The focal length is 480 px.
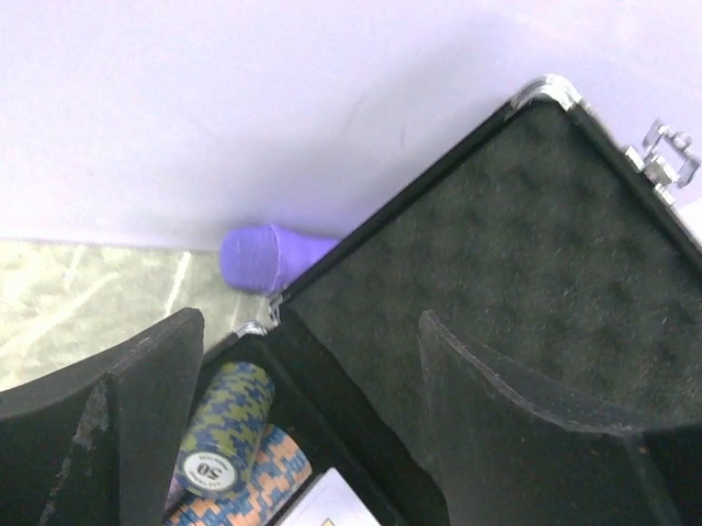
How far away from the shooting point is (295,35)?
0.190 metres

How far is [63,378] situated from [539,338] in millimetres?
222

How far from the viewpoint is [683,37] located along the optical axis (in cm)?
22.5

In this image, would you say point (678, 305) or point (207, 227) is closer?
point (678, 305)

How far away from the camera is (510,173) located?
223 millimetres

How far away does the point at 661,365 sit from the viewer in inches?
8.89

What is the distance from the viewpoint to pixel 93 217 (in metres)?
0.292

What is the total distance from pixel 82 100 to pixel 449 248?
0.615 feet

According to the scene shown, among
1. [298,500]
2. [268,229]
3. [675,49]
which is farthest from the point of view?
[268,229]

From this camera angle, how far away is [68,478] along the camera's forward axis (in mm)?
69

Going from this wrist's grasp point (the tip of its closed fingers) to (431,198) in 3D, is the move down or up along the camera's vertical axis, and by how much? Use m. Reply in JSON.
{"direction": "up", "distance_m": 0.051}

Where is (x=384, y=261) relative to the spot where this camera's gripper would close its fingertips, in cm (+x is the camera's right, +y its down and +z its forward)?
(3.2, -1.9, 12.1)

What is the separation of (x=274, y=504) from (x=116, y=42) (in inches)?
9.43

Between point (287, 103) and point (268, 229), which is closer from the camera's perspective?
point (287, 103)

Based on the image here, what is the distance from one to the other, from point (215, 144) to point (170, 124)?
0.026 m

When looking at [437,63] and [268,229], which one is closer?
[437,63]

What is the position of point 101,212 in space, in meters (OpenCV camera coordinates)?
(-0.156, -0.032, 0.289)

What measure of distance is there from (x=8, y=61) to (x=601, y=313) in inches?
10.92

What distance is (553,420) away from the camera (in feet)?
0.215

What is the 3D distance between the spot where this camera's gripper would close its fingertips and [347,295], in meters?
0.141

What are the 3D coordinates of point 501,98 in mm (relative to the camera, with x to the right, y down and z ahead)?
(78, -86, 250)

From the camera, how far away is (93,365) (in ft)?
0.309

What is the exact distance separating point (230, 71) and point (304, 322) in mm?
163

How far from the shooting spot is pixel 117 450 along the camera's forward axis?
85 mm

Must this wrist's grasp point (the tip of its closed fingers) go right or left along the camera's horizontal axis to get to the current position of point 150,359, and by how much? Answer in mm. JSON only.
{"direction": "left", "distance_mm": 30}

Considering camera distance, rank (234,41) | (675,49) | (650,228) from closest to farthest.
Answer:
(234,41), (650,228), (675,49)

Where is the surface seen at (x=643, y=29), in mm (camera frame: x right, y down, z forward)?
(130, -104, 216)
